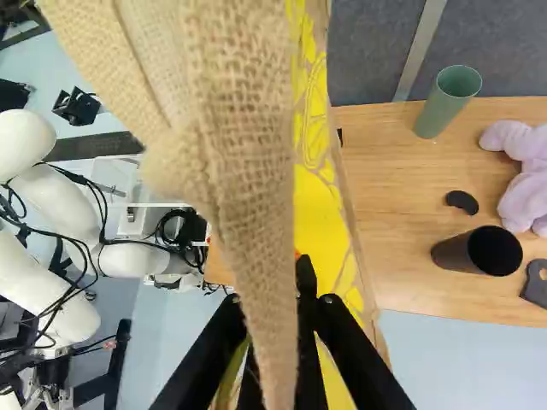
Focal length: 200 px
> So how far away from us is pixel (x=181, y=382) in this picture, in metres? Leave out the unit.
0.083
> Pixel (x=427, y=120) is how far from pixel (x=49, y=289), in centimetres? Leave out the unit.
98.2
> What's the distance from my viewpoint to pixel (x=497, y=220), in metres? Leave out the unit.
0.493
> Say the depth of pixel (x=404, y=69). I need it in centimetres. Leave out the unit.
55.9
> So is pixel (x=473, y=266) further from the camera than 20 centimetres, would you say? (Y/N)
Y.
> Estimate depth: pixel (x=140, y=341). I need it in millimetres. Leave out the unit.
1404
